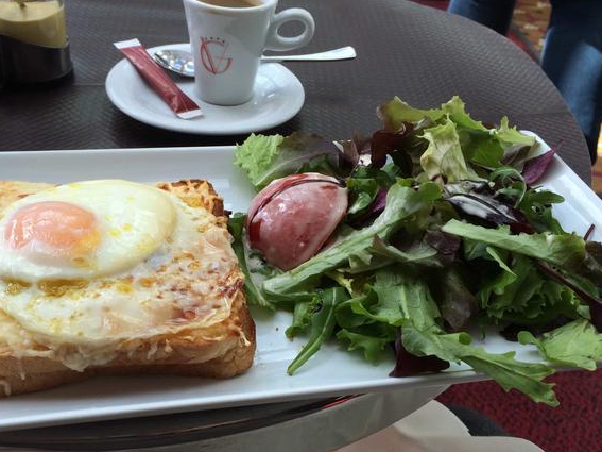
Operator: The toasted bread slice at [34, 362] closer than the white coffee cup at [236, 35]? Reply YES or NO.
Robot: YES
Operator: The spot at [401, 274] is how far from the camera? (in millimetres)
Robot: About 429 millimetres from the camera.
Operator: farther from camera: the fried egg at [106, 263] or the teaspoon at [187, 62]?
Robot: The teaspoon is farther.
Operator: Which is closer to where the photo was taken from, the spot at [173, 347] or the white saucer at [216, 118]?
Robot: It looks like the spot at [173, 347] is nearer.
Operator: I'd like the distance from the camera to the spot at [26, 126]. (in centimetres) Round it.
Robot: Around 54 centimetres.
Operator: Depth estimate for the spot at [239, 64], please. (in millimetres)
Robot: Estimated at 555 millimetres.
